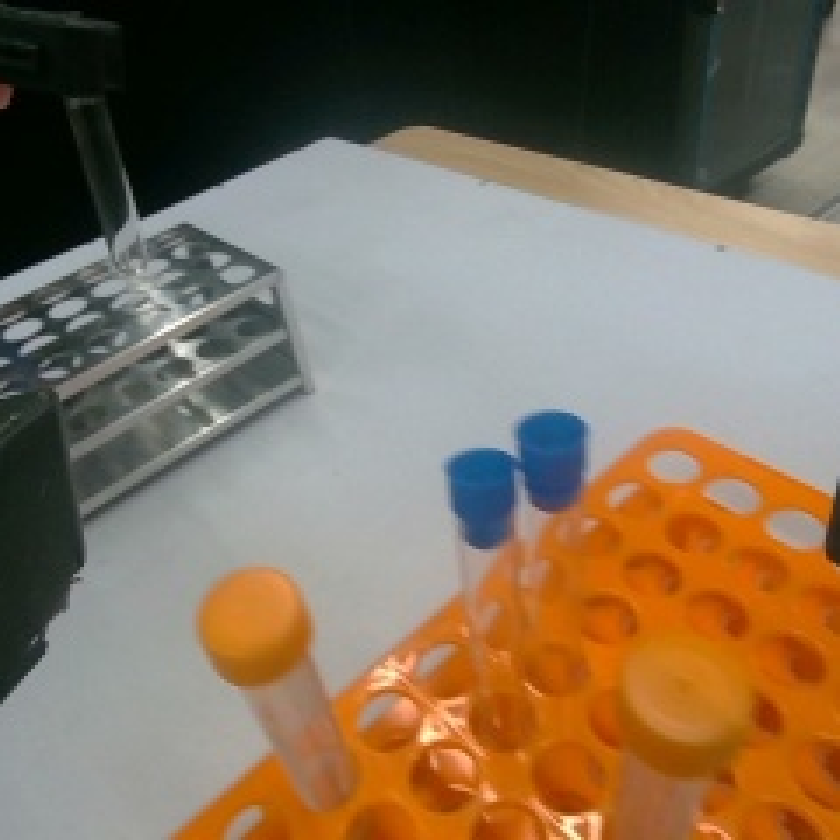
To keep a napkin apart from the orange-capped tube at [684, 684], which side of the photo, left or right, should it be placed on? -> left
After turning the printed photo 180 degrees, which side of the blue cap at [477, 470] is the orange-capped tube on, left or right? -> left
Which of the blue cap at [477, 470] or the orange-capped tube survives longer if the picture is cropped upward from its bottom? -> the blue cap
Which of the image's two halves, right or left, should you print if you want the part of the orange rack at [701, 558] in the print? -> right
